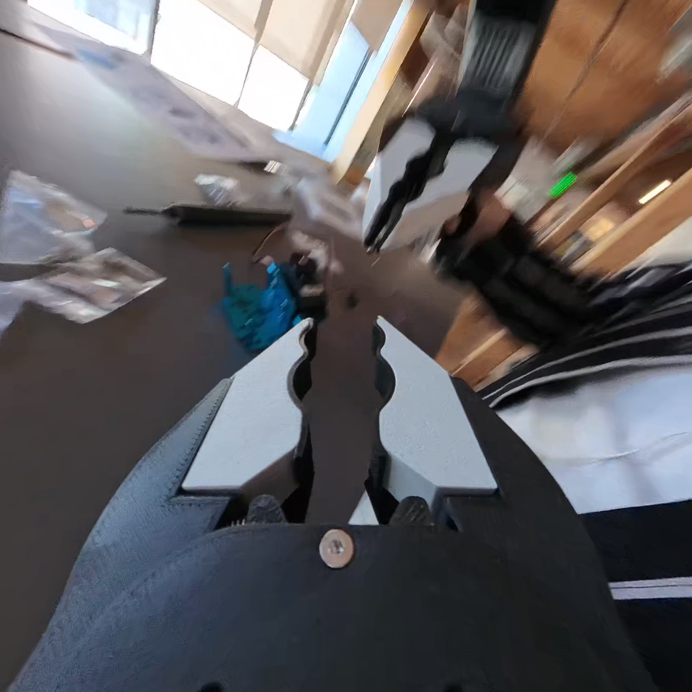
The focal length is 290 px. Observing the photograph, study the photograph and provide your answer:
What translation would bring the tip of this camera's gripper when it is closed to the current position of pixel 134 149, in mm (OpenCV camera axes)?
(-215, -187, 144)

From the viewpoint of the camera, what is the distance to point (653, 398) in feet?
0.552

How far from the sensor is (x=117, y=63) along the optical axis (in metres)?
0.425

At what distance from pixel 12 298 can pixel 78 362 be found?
4.5cm

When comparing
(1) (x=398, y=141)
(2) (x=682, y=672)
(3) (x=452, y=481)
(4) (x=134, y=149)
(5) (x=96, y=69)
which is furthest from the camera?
(5) (x=96, y=69)

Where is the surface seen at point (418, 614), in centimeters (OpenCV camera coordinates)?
(1.1, 4.0, 4.3)

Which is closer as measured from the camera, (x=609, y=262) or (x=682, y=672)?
(x=682, y=672)

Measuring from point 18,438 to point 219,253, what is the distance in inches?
7.26

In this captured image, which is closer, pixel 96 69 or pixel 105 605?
pixel 105 605

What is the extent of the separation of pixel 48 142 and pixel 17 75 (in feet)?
0.400

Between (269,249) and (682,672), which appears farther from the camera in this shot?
(269,249)

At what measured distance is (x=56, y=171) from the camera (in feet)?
0.702

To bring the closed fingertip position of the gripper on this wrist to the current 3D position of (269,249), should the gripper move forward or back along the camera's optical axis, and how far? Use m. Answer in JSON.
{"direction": "forward", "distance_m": 0.151}

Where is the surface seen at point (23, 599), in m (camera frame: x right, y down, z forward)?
(-0.095, 0.075, 0.086)

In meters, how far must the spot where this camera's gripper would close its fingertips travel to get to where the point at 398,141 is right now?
0.128

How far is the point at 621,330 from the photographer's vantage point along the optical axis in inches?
9.20

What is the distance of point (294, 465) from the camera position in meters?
0.071

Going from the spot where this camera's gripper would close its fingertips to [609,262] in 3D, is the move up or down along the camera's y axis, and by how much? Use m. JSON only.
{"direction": "up", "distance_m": 0.533}

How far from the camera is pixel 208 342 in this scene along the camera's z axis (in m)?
0.184

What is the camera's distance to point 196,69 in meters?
3.317

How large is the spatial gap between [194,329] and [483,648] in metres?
0.191

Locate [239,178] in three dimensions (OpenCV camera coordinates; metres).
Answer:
(-0.145, -0.226, 0.393)

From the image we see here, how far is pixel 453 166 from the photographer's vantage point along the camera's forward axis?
7.02 inches

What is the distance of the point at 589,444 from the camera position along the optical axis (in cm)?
17.8

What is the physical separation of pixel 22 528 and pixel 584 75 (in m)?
6.366

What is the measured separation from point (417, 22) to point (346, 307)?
682.0cm

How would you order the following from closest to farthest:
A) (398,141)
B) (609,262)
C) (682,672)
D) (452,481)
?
1. (452,481)
2. (682,672)
3. (398,141)
4. (609,262)
